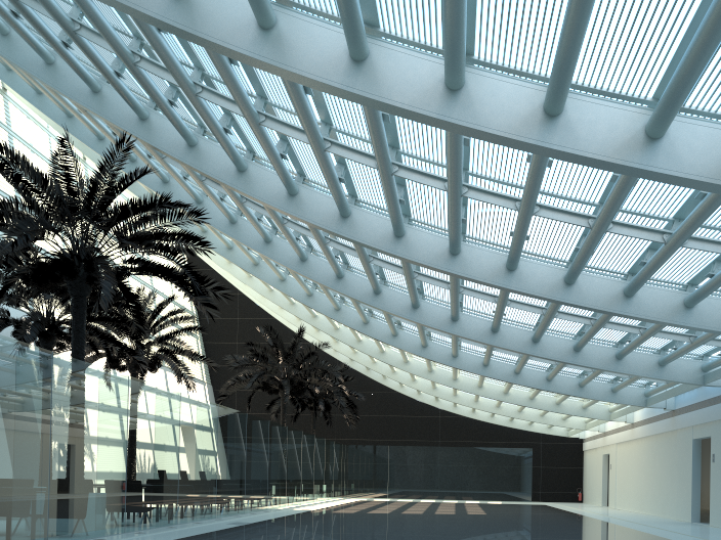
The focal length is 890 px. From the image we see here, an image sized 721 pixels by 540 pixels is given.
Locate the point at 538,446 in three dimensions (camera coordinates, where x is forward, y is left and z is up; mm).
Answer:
(43948, -8931, -8727)

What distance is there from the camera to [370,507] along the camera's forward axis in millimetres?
30870

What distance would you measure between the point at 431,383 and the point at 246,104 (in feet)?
84.9

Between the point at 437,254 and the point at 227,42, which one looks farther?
the point at 437,254

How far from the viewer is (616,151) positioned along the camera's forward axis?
8650 millimetres

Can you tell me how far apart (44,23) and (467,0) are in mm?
8232

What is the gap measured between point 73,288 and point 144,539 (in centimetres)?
478

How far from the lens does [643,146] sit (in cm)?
863

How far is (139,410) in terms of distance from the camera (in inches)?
608

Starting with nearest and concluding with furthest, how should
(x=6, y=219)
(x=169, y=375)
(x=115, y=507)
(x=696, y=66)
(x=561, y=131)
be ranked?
1. (x=696, y=66)
2. (x=561, y=131)
3. (x=115, y=507)
4. (x=6, y=219)
5. (x=169, y=375)

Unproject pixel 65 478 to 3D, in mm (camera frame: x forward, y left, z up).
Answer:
(12363, 4176, -2899)

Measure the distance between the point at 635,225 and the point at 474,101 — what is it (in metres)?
3.81

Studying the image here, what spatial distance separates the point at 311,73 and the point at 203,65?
395 cm

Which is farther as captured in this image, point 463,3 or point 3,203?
point 3,203

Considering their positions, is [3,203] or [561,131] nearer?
[561,131]

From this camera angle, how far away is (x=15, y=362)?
11245 millimetres

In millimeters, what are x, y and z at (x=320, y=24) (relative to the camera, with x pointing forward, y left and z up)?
(9238, 380, 2283)

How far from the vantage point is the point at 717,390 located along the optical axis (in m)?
21.5

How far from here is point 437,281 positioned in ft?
59.2

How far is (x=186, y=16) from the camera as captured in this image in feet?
30.8

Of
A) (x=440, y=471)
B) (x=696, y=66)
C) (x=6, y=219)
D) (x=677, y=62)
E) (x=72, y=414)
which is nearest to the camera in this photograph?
(x=696, y=66)

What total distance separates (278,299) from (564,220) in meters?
22.9

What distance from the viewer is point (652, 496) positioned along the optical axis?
91.6 feet
